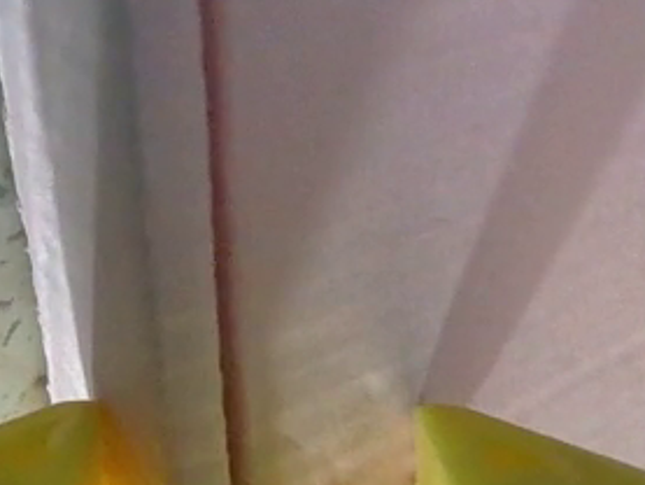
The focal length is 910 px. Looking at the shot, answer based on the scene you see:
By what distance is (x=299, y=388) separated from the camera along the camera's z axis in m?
0.084

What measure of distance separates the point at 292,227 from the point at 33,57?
0.098 ft

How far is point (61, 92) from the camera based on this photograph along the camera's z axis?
0.076 m

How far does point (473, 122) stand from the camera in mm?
84

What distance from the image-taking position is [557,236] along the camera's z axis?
0.098 m

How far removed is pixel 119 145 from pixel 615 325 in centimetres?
6.7

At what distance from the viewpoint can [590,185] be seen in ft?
0.321

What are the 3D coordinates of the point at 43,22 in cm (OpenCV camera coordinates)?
(-2.4, -1.9, 7.6)

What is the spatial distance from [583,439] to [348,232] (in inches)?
2.04

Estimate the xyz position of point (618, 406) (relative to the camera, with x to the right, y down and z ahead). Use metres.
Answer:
(0.036, 0.020, 0.117)

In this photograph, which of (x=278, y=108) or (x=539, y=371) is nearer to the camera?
(x=278, y=108)

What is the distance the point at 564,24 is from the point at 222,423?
0.159 ft

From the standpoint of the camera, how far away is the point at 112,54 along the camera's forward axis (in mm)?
64

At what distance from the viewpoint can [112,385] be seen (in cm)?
8.5

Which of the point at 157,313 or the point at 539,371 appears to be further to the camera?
the point at 539,371

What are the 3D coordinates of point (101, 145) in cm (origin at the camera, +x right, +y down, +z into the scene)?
(-1.8, -0.8, 7.1)

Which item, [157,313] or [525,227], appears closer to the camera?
[157,313]

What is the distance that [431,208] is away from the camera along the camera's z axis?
0.085m

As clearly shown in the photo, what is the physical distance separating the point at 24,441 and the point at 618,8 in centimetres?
7.0

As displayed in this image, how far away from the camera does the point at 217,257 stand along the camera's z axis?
0.074 metres

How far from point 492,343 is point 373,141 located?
0.031m
